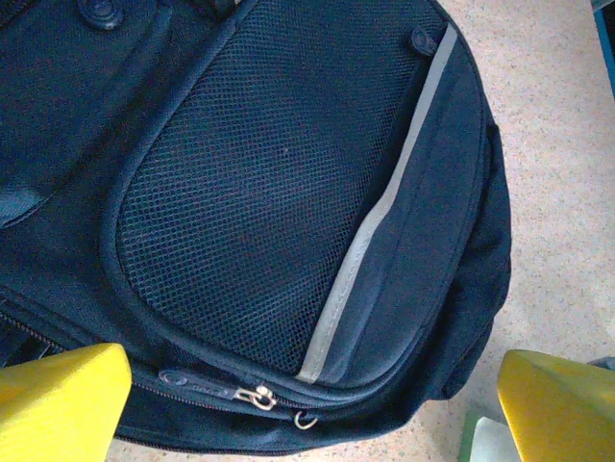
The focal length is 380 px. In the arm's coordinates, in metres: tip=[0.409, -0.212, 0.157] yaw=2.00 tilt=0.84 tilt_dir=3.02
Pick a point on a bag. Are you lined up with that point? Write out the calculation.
Bag: at (255, 196)
Spot straight below the gripper: (238, 349)
Offset right in the image: about 0.003 m
Offset up in the image: about 0.060 m
Image right, in the arm's axes = (cos(yaw), sin(yaw)) = (cos(2.00), sin(2.00)) = (-0.416, 0.909)
Image up, in the arm's axes = (-sin(yaw), cos(yaw)) = (-0.909, -0.416)
Move = offset right * image right + offset up * image up = 0.003 * (-0.416, 0.909) + 0.060 * (-0.909, -0.416) = (-0.056, -0.022) m
Goal = tip + move = (0.409, -0.212) + (-0.056, -0.022) = (0.353, -0.234) m
Distance to move = sqrt((-0.056)^2 + (-0.022)^2) = 0.060 m
Lined up (within 0.02 m)? 0.060 >= 0.02, so no
